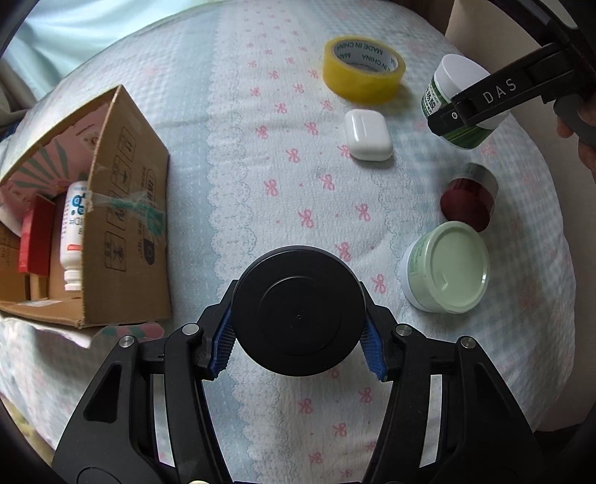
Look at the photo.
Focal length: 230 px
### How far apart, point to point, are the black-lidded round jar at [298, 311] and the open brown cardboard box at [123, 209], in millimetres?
129 millimetres

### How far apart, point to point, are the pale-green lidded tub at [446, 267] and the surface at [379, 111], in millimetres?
176 millimetres

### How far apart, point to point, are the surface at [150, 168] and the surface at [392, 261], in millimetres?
218 millimetres

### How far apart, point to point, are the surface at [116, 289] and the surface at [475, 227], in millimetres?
273 millimetres

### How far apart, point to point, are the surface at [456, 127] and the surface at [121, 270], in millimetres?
236 millimetres

